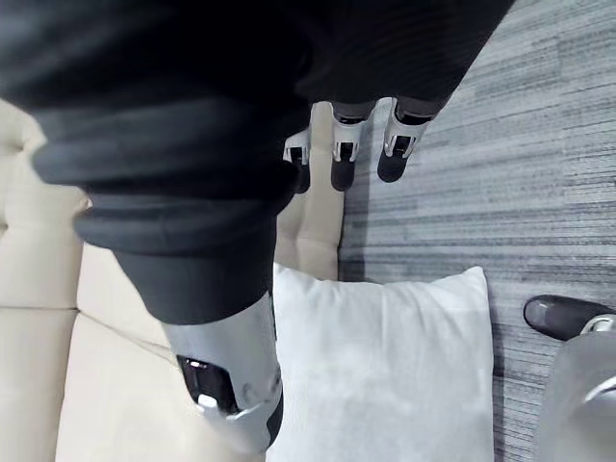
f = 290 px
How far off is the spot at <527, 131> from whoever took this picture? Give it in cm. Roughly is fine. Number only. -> 54
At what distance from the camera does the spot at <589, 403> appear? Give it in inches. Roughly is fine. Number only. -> 7
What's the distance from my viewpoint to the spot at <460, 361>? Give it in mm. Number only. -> 443
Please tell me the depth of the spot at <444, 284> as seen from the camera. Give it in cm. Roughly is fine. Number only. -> 53
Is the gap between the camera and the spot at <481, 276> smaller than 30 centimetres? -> no
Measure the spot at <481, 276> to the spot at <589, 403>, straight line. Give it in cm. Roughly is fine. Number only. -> 38
